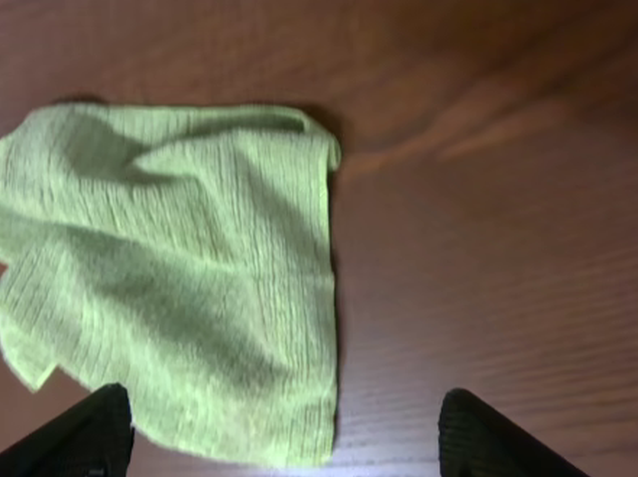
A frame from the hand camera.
[request] The green cloth at (152,205) sits on which side of the fingers, left or right?
[reply] Left.
[request] How far past the fingertips, in the pointing direction, is the green cloth at (152,205)? Round it. Don't use digits.
[reply] Nineteen centimetres.
